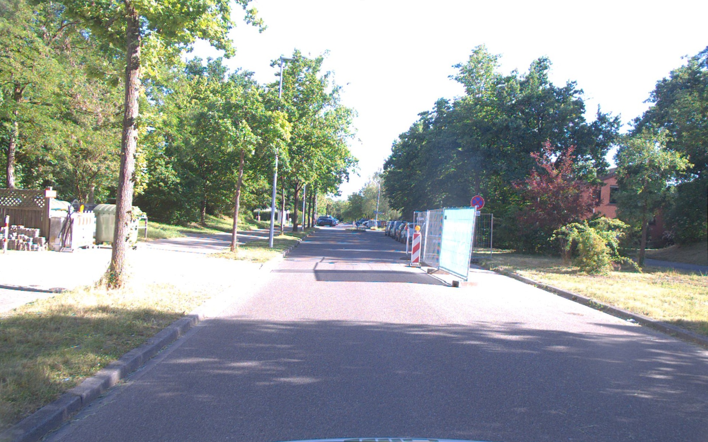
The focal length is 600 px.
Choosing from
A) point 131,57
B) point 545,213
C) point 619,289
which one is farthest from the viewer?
point 545,213

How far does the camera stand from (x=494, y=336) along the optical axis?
822 centimetres

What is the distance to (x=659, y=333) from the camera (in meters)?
9.57

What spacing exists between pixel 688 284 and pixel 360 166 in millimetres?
35892

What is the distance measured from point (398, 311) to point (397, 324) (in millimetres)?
1360

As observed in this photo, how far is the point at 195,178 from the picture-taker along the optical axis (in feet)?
145

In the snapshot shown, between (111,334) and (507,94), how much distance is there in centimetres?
3045

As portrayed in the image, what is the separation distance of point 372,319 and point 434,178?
36.4m

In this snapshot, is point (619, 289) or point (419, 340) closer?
point (419, 340)

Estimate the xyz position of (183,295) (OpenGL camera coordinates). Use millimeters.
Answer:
(-3178, -1348, -10742)

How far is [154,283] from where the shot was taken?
12.0 meters

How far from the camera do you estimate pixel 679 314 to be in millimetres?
11068

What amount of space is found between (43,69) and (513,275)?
54.3ft

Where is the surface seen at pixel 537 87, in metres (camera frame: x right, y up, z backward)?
(9.78, 6.84, -32.85)

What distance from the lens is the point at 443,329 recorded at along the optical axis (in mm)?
8724

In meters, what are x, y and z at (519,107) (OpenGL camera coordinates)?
(8.90, 5.90, -33.31)

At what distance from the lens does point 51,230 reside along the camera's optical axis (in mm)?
17775

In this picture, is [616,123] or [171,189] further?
[171,189]

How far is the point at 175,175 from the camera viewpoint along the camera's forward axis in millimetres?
42667

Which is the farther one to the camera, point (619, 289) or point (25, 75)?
point (25, 75)

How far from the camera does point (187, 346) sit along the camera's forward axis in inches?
291

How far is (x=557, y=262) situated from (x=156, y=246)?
54.1ft

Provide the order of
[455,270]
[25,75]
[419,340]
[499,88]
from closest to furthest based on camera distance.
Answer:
[419,340], [455,270], [25,75], [499,88]
